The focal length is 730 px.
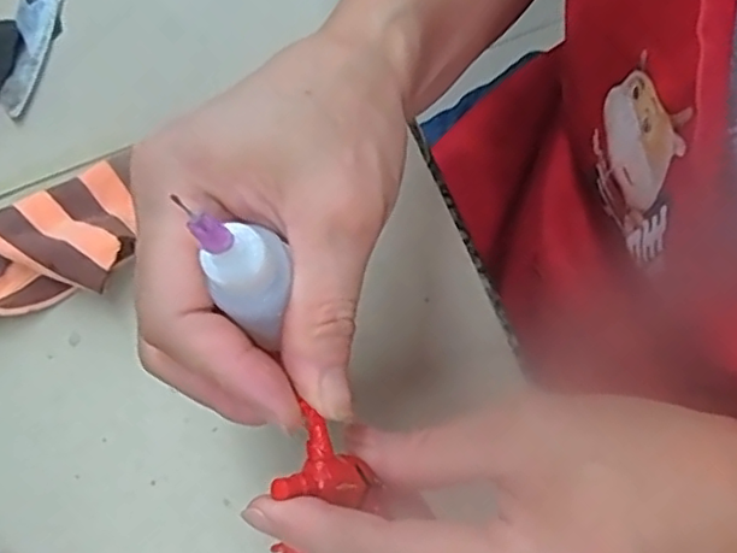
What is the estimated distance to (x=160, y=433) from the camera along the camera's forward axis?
1.005 ft

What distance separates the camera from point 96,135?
0.364 meters

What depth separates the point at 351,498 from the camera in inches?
7.88

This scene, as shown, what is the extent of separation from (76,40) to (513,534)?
335 millimetres

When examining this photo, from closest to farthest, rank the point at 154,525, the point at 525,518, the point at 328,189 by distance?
the point at 525,518
the point at 328,189
the point at 154,525

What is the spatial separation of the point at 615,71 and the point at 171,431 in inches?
8.94

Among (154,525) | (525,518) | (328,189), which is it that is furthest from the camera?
(154,525)

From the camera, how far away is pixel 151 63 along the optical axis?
38.1cm

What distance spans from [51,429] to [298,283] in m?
0.180

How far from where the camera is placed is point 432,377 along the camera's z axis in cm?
31.1

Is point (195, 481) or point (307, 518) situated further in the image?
point (195, 481)

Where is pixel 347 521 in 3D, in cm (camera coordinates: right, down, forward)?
(-0.5, 6.2, 17.8)

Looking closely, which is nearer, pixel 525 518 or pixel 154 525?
pixel 525 518

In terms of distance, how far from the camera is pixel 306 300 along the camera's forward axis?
0.195 metres

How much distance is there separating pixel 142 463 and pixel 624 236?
0.218 meters

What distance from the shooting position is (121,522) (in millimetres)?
296

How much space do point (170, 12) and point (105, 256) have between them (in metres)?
0.150

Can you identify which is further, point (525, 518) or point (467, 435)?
point (467, 435)

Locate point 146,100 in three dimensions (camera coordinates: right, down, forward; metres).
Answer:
(-0.109, -0.085, 0.374)

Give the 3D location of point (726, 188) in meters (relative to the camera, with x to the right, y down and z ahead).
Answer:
(0.114, -0.027, 0.230)

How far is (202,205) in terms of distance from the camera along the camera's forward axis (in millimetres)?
188

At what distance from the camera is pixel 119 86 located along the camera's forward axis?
1.237 ft
